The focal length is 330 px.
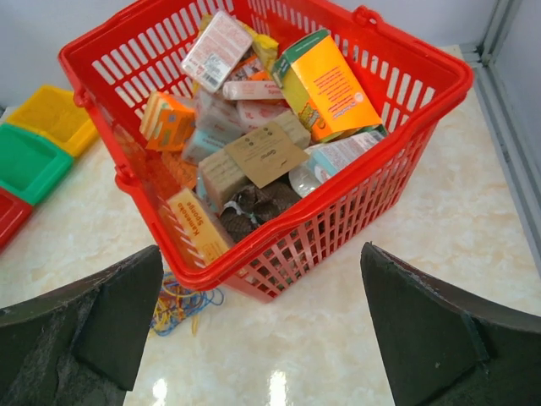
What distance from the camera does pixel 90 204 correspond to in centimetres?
63.7

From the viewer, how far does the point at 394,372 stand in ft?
0.366

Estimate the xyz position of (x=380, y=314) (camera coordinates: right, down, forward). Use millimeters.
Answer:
(41, 41, 124)

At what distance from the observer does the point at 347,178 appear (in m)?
0.266

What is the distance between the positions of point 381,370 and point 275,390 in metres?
0.133

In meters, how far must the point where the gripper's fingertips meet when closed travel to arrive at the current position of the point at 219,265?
0.112

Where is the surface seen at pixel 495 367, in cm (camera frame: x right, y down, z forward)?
(4.3, 3.1, 6.3)

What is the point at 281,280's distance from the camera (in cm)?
41.0

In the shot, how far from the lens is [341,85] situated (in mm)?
405

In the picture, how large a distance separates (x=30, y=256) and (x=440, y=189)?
72.1cm

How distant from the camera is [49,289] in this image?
561 millimetres

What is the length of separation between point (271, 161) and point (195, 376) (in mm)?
306

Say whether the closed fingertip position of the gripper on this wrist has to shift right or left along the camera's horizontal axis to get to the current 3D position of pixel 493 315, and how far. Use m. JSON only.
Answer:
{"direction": "right", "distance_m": 0.054}

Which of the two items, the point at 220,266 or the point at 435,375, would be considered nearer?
the point at 435,375

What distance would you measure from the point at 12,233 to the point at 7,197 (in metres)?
0.069

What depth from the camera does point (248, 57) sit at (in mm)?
568

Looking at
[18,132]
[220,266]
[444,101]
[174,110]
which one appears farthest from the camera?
[18,132]

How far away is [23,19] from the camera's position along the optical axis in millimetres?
673

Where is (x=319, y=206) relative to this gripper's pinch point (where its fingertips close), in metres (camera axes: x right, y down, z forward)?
(0.042, -0.019, 0.110)

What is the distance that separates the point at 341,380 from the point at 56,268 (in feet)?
1.670

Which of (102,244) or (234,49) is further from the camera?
(102,244)

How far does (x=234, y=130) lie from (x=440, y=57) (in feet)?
0.932

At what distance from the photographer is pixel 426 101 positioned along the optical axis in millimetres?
354

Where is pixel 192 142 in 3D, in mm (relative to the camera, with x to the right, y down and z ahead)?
(-115, -93, 487)

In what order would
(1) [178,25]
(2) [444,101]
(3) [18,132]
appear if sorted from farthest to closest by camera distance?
(3) [18,132] → (1) [178,25] → (2) [444,101]

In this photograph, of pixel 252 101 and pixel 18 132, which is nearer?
pixel 252 101

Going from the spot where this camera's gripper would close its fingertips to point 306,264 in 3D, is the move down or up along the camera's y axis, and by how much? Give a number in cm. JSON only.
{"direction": "down", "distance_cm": 5.5}
